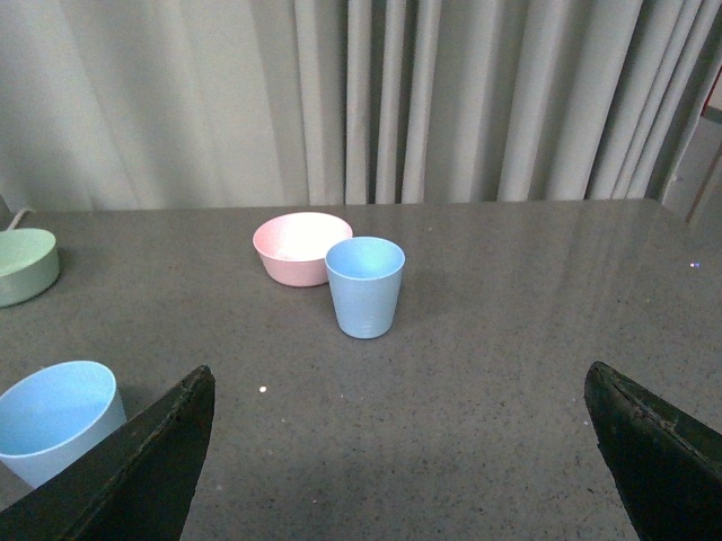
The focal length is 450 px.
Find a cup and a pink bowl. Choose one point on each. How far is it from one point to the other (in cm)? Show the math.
Cup: at (364, 265), depth ≈ 46.8 cm
Pink bowl: at (291, 242), depth ≈ 58.4 cm
Difference across the image ≈ 10.0 cm
Depth difference = 58.4 - 46.8 = 11.6 cm
Straight-line distance = √(difference across the image² + depth difference²) = √(10.0² + 11.6²) = 15.3 cm
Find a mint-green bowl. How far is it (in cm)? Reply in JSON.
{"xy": [28, 250], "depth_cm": 55.2}
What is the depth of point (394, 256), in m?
0.440
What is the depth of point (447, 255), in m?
0.579
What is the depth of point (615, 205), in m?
0.704
